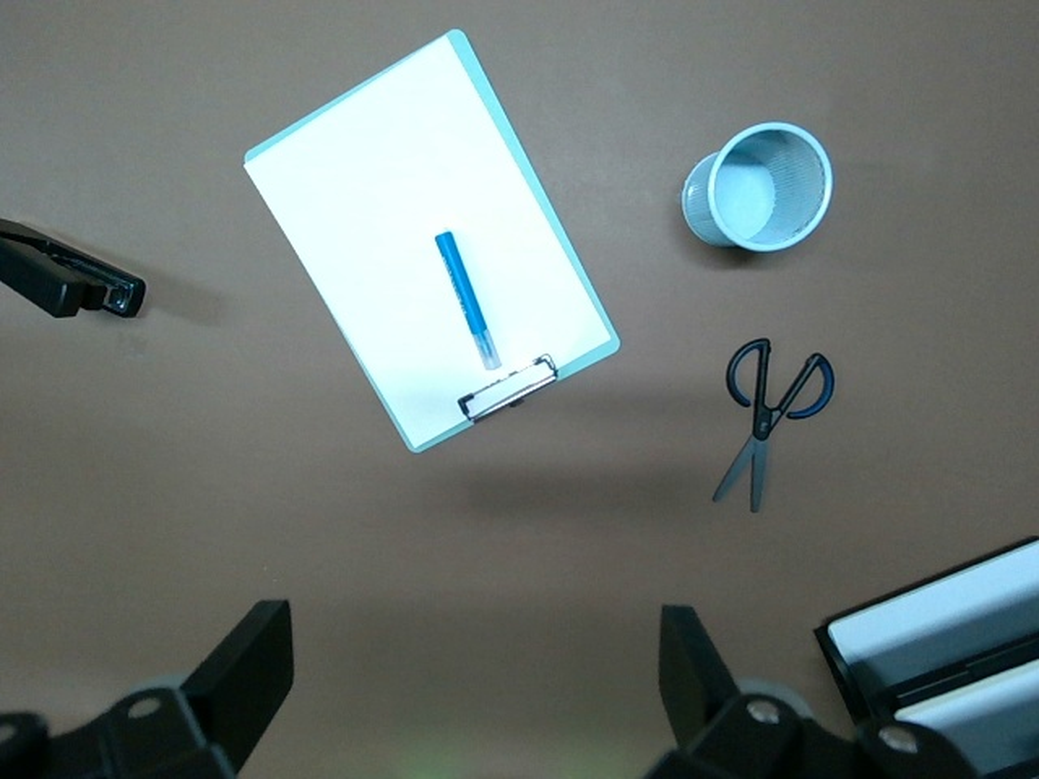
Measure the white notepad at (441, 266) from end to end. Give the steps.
Actual size ≈ 28.9 cm
Edge pixels: (350, 91), (503, 385)
Size in the image = √((503 − 350)² + (385 − 91)²) = 331 px
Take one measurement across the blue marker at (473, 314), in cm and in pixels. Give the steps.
Actual size ≈ 12.8 cm
Edge pixels: (443, 234), (494, 369)
Size in the image = √((494 − 443)² + (369 − 234)²) = 144 px
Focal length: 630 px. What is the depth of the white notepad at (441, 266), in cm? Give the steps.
Depth = focal length × actual size ÷ size in the image = 630 × 28.9 ÷ 331 = 55.0 cm
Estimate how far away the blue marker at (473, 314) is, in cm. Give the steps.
Depth = focal length × actual size ÷ size in the image = 630 × 12.8 ÷ 144 = 56.0 cm
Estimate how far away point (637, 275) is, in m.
0.563
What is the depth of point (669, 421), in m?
0.587
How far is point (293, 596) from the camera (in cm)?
63.2
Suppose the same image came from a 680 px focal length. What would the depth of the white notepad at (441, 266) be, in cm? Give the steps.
Depth = focal length × actual size ÷ size in the image = 680 × 28.9 ÷ 331 = 59.4 cm
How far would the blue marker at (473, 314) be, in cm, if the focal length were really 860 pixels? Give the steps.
Depth = focal length × actual size ÷ size in the image = 860 × 12.8 ÷ 144 = 76.4 cm
